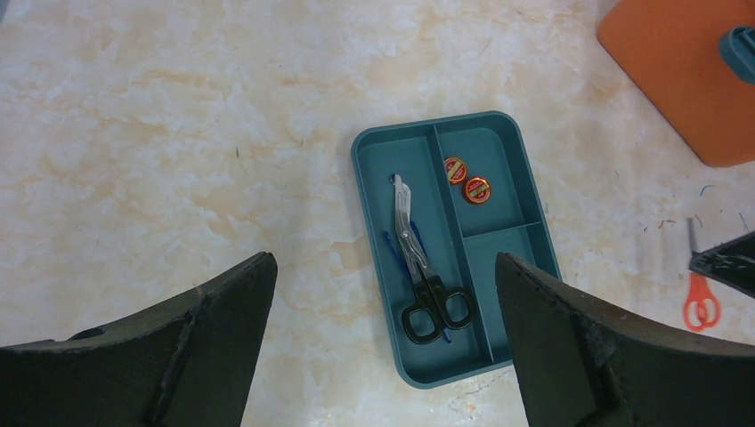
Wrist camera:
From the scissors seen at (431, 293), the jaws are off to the left as seen in the photo.
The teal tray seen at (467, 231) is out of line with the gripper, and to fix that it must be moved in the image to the left.
